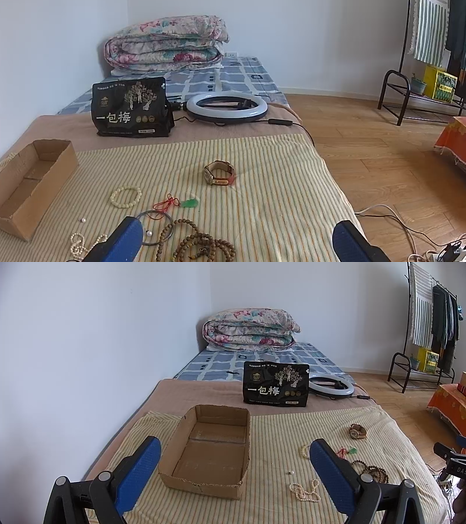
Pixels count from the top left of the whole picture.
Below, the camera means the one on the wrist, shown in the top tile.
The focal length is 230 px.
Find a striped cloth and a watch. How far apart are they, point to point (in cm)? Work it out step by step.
Striped cloth: at (263, 228), depth: about 34.5 cm
Watch: at (220, 174), depth: about 45.7 cm
Difference in the image plane: about 10.8 cm
Depth difference = 45.7 - 34.5 = 11.2 cm
Straight-line distance = sqrt(difference in the image plane^2 + depth difference^2) = sqrt(10.8^2 + 11.2^2) = 15.6 cm
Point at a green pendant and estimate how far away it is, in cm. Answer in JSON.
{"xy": [190, 202], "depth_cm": 38.4}
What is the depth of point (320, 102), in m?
1.759
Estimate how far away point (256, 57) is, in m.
1.707
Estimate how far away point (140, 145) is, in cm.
52.9
